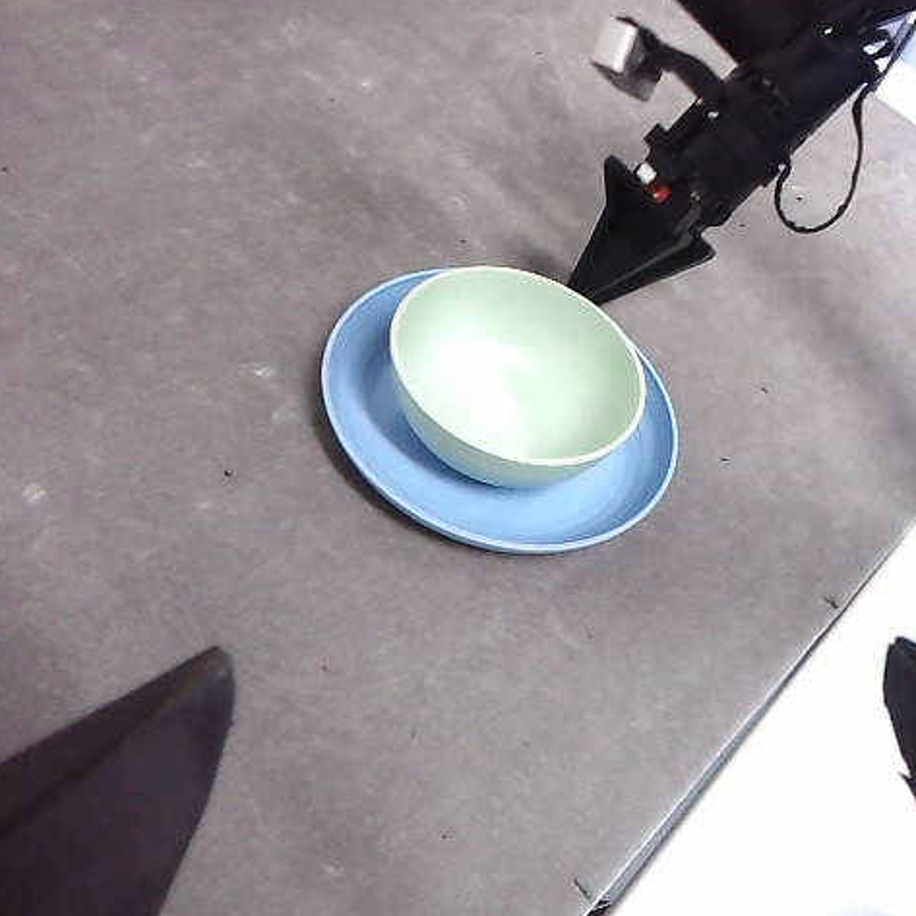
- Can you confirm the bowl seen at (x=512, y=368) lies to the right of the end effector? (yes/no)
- no
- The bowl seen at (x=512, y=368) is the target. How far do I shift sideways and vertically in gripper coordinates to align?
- 31 millimeters left / 63 millimeters down
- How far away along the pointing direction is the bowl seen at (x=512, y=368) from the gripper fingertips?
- roughly 402 millimeters
